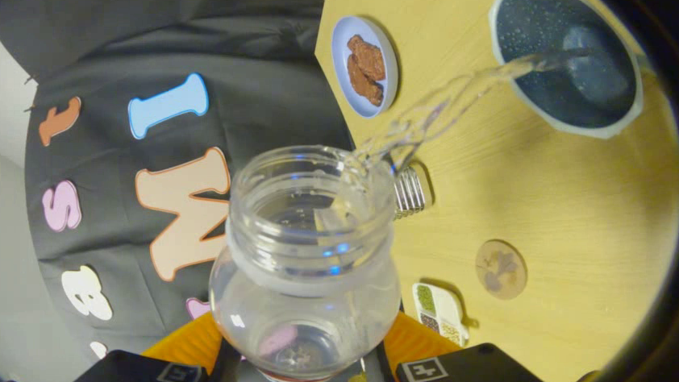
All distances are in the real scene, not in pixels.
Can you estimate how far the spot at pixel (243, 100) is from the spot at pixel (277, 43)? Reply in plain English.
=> Measured in 3D, the distance from the spot at pixel (277, 43) to the spot at pixel (243, 100) is 27.3cm.
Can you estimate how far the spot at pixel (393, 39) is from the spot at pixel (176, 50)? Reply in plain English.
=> Measured in 3D, the distance from the spot at pixel (176, 50) to the spot at pixel (393, 39) is 83.2cm.
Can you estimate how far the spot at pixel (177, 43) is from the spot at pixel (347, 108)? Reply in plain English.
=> Measured in 3D, the distance from the spot at pixel (347, 108) to the spot at pixel (177, 43) is 73.6cm.
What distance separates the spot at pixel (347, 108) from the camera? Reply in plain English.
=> The depth of the spot at pixel (347, 108) is 59.7cm.
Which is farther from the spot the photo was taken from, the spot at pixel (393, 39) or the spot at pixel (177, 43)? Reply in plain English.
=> From the camera's viewpoint, the farther of the spot at pixel (393, 39) and the spot at pixel (177, 43) is the spot at pixel (177, 43).
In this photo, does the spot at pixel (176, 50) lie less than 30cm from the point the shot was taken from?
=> No
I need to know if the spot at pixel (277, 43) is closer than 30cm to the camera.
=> No
